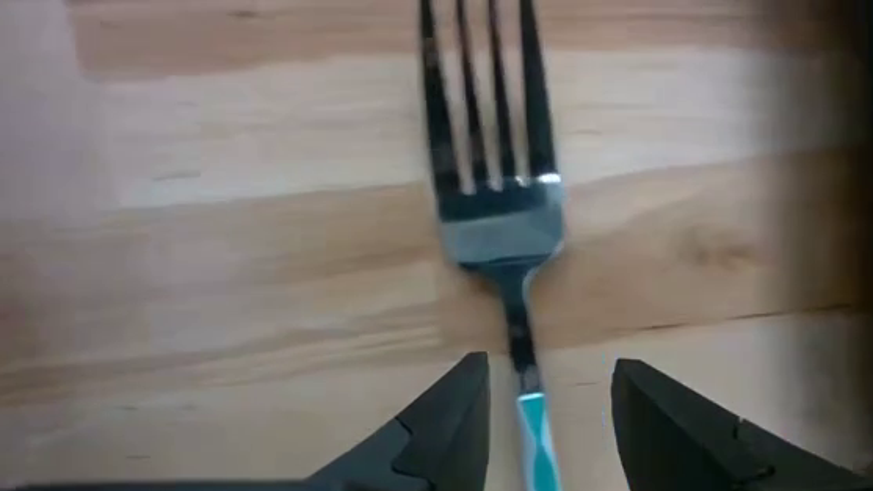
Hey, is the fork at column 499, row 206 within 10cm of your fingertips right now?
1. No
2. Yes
2
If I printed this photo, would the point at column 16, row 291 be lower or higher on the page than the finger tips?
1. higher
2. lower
1
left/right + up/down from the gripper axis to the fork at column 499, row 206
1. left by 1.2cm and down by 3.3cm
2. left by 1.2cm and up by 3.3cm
2
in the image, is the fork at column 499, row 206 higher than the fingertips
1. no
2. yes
2
